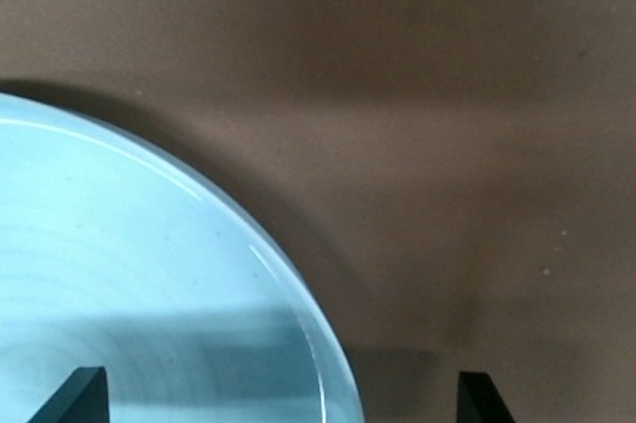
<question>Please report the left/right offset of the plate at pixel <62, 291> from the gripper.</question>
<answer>left 6 cm</answer>
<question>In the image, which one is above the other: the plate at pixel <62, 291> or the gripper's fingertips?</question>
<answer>the plate at pixel <62, 291></answer>
